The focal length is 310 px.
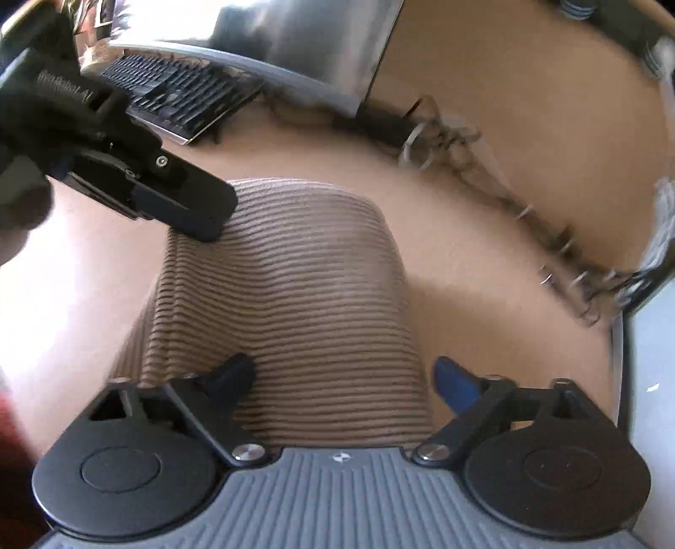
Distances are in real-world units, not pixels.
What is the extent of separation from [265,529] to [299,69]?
0.35 meters

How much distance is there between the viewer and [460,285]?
0.29m

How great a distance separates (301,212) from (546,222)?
37.8 centimetres

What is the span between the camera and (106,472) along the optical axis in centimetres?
4.0

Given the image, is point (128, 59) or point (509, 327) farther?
point (128, 59)

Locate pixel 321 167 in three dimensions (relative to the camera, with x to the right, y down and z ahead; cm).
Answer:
(-2.5, -14.4, 36.4)

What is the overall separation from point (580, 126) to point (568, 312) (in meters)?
0.24

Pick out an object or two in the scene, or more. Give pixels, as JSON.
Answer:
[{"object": "cables", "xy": [548, 236]}]

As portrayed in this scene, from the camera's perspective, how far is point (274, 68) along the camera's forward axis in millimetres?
279

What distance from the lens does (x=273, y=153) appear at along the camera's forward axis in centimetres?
36.4

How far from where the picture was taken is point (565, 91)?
0.843 ft

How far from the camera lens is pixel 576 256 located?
0.34 metres

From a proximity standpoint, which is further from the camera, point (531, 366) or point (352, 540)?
point (531, 366)

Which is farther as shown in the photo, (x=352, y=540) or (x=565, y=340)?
(x=565, y=340)

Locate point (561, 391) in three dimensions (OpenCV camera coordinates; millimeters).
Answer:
(68, 33, 75)

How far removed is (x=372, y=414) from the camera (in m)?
0.11

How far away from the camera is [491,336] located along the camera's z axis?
0.26m

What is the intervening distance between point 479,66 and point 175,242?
420mm
